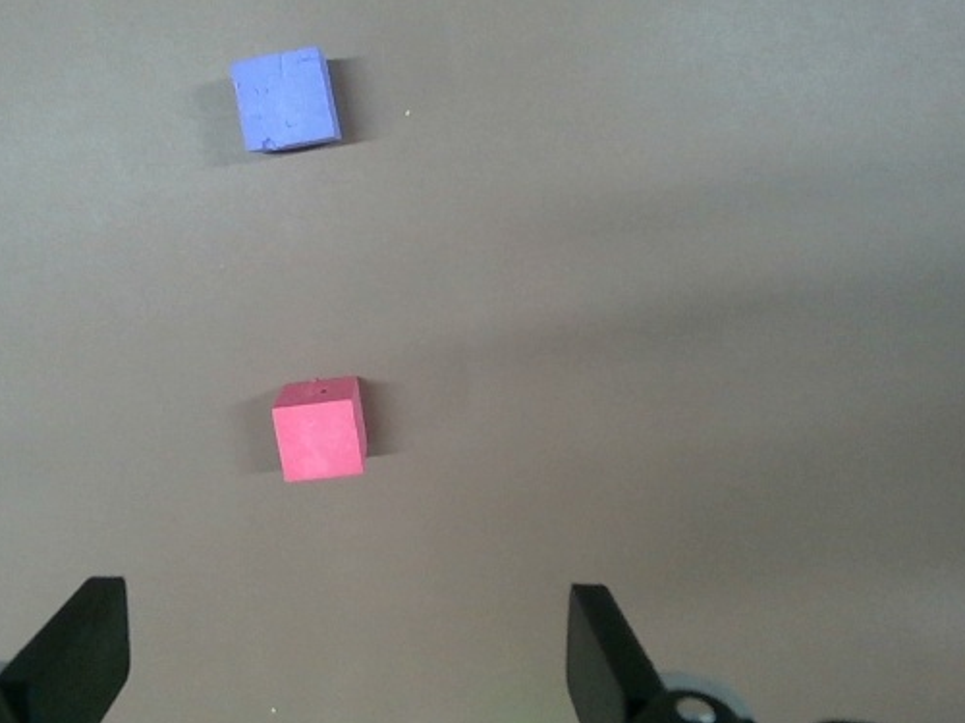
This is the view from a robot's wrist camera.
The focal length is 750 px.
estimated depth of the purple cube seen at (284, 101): 50cm
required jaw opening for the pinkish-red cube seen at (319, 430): 7cm
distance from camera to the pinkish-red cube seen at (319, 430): 55cm
